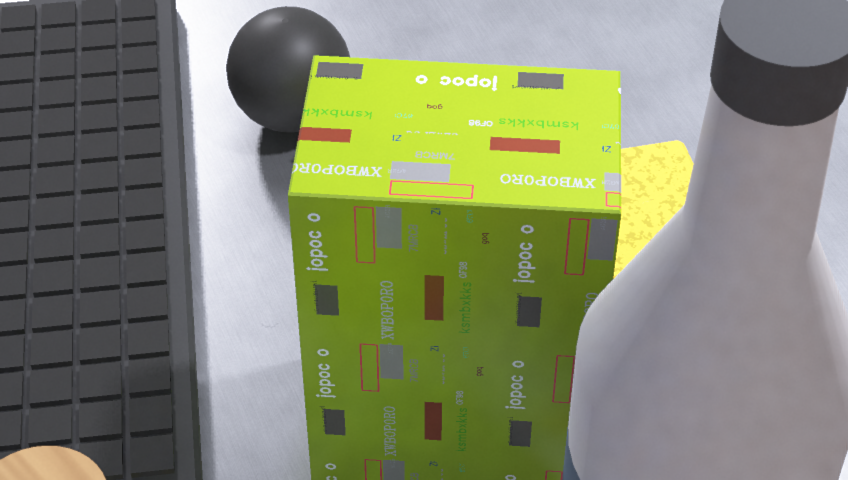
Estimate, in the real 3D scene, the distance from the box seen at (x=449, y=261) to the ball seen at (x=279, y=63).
Roughly 22.1 centimetres in a straight line.
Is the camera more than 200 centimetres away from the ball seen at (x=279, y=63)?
No
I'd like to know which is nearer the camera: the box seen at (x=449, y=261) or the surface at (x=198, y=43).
The box seen at (x=449, y=261) is in front.
